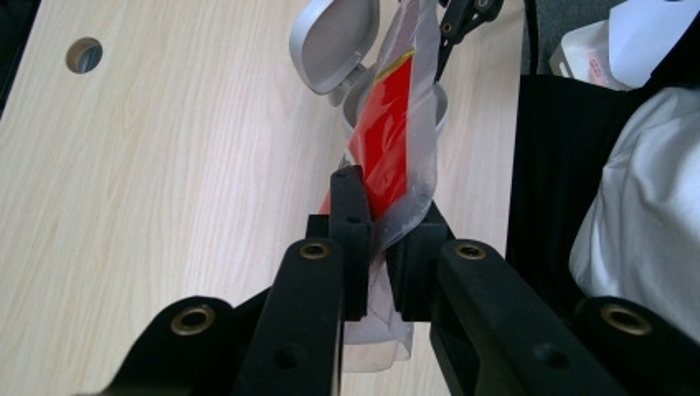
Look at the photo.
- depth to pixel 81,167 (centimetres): 40.9
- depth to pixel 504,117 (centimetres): 37.1
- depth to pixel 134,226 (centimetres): 38.9
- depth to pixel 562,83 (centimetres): 47.1
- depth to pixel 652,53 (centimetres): 87.2
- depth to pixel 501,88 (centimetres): 37.8
